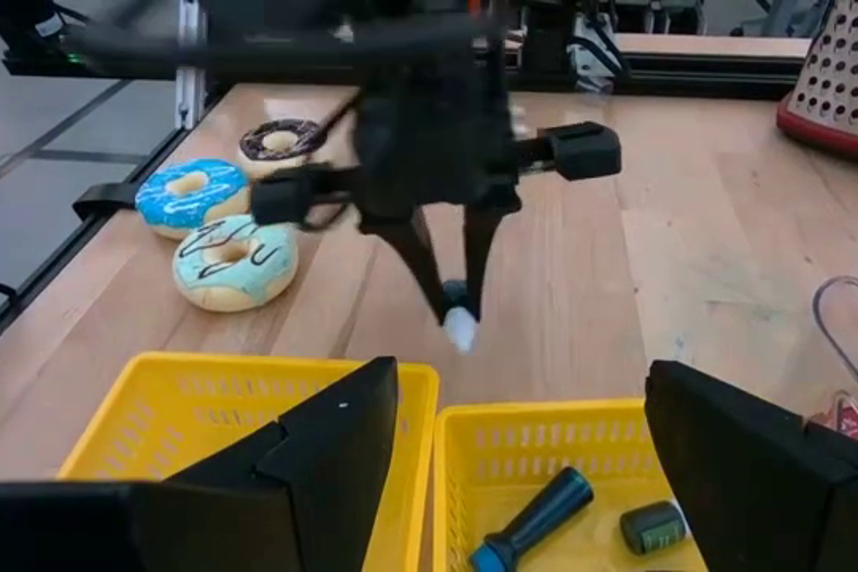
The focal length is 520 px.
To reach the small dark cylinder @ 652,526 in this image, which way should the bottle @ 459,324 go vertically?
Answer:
Down.
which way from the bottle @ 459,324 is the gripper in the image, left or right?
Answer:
Right.
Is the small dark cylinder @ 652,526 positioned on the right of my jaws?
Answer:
Yes.
